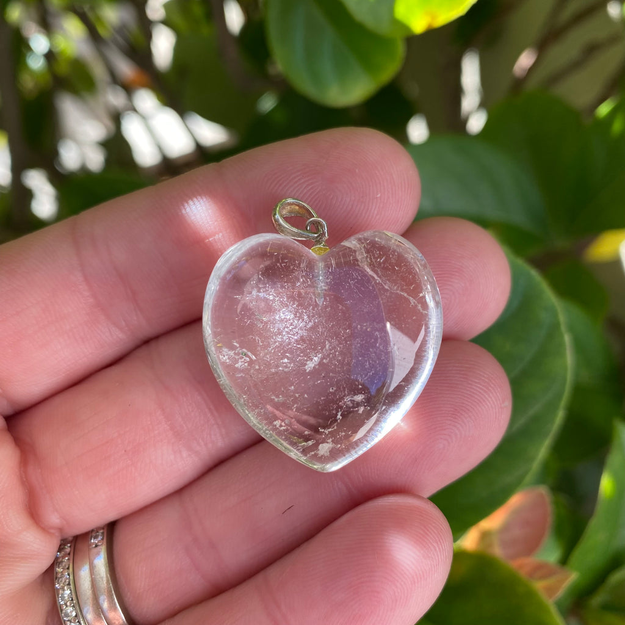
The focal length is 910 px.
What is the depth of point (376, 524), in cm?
11.7
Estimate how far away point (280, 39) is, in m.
0.135
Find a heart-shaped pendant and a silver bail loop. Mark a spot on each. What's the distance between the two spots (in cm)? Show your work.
Heart-shaped pendant: pixel (321, 335), depth ~ 12.4 cm
Silver bail loop: pixel (304, 212), depth ~ 12.9 cm
Difference across the image ~ 1.7 cm
Depth difference = 12.9 - 12.4 = 0.5 cm
Distance = sqrt(difference across the image**2 + depth difference**2) = sqrt(1.7**2 + 0.5**2) = 1.8 cm
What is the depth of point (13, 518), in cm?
12.6
